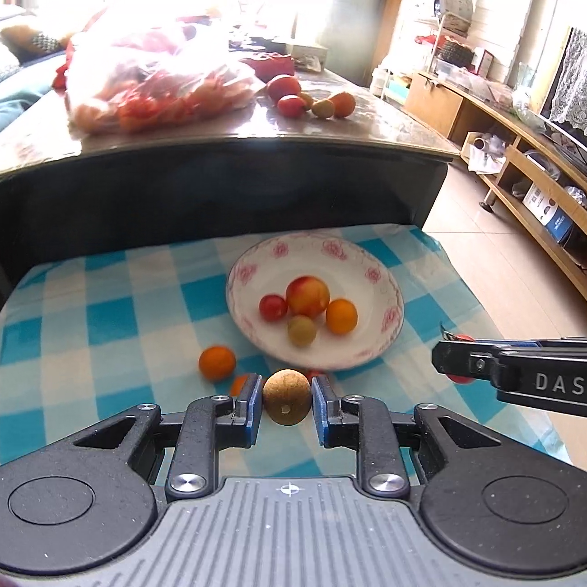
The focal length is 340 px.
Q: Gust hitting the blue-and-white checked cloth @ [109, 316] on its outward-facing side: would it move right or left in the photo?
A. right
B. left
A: A
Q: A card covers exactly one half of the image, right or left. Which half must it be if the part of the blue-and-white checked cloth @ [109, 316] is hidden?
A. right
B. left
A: B
